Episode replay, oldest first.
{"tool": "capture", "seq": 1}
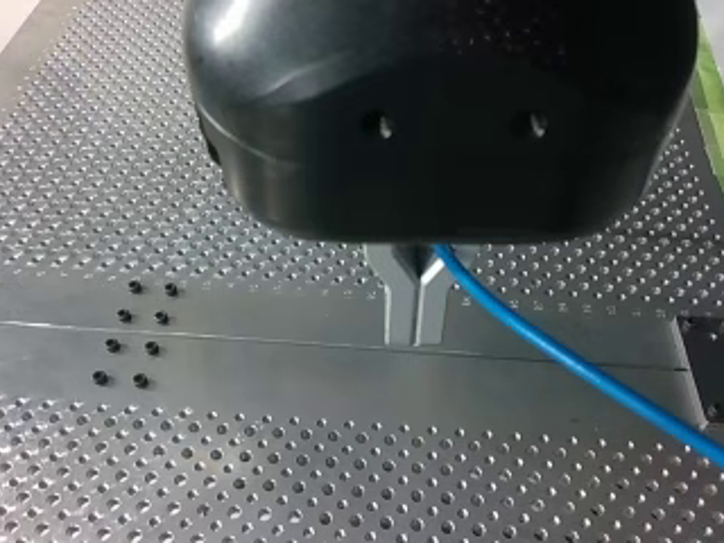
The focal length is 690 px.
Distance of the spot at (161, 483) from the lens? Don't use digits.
forty-six centimetres
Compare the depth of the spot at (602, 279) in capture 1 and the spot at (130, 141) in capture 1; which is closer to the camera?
the spot at (602, 279) in capture 1
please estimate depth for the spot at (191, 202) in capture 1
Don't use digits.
sixty-five centimetres
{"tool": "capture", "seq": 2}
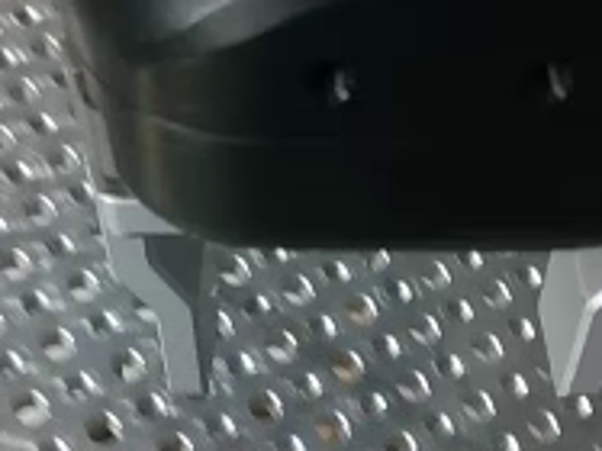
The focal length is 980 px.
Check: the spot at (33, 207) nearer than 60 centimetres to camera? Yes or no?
yes
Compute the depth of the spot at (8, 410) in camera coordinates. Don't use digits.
twenty-six centimetres
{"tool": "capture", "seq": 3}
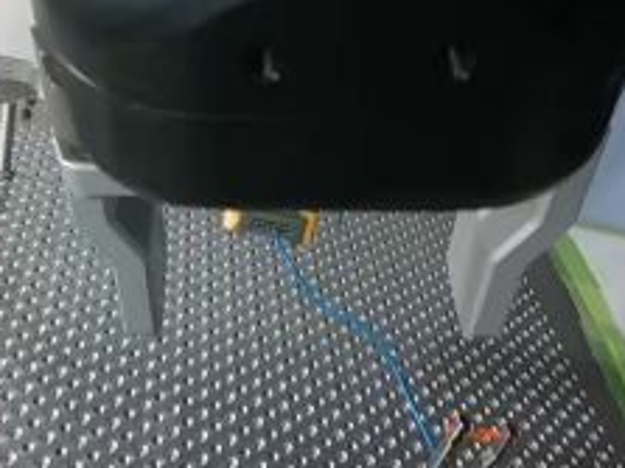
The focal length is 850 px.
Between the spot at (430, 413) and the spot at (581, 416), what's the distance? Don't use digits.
fourteen centimetres
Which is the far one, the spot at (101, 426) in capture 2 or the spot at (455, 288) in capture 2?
the spot at (455, 288) in capture 2
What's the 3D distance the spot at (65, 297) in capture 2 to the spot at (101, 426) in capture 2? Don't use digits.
four centimetres
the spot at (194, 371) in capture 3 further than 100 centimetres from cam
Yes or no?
no
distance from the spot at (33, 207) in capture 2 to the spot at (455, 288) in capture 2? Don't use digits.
thirteen centimetres
